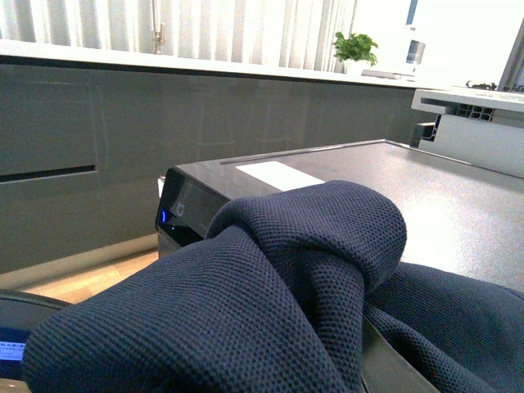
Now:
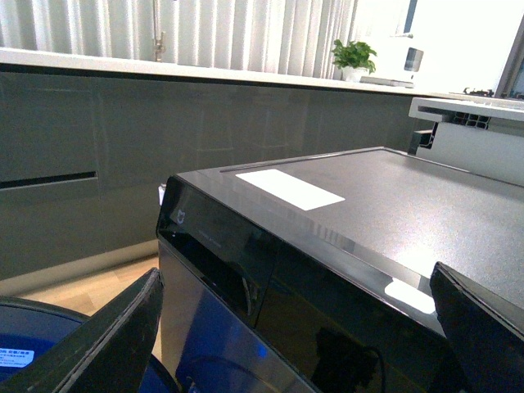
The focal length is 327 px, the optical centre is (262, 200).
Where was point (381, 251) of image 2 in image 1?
hidden
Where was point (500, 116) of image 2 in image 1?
[504, 108]
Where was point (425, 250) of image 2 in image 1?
[428, 242]
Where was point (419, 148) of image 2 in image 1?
[422, 141]
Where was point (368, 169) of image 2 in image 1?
[370, 162]
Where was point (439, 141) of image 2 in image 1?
[442, 133]
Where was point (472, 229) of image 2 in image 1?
[476, 222]
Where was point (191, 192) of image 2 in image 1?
[191, 185]
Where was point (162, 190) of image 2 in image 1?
[161, 182]
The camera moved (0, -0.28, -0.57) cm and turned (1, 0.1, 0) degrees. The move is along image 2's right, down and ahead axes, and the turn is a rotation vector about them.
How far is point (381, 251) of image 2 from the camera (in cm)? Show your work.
Same point in image 1: hidden, so can't triangulate
Depth ≈ 28.8 cm
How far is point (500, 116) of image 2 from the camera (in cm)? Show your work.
Same point in image 1: (504, 108)
Lens distortion: small
Corrected for the turn = (504, 108) rotated by (-1, -0.1, 0) degrees = (502, 114)
Parallax in x = 502 − 500 = 2 px, too small to triangulate
Depth ≈ 59.9 cm
